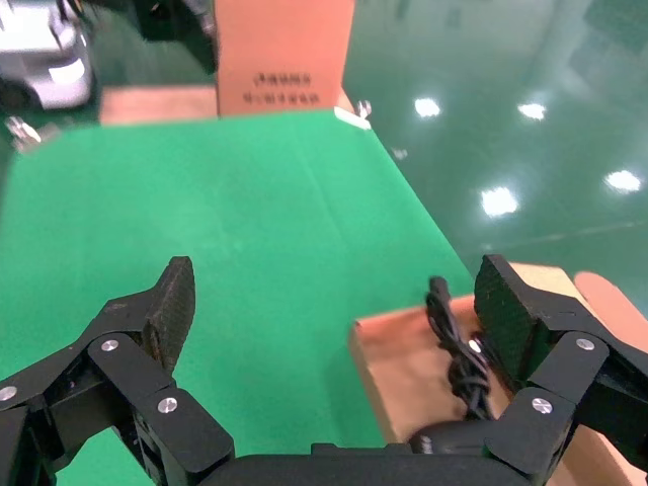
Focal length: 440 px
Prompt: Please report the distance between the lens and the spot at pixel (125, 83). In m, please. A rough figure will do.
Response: About 1.97 metres.

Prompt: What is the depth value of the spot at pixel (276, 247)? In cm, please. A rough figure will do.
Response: The spot at pixel (276, 247) sits about 57 centimetres away.

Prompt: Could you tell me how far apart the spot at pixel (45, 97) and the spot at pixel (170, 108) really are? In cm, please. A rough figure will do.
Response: Just about 54 centimetres.

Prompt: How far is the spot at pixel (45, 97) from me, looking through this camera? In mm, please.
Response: I'd say 1824 millimetres.

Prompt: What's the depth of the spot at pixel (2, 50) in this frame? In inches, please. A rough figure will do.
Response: Approximately 66 inches.

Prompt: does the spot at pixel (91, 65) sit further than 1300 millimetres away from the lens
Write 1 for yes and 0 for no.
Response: 1

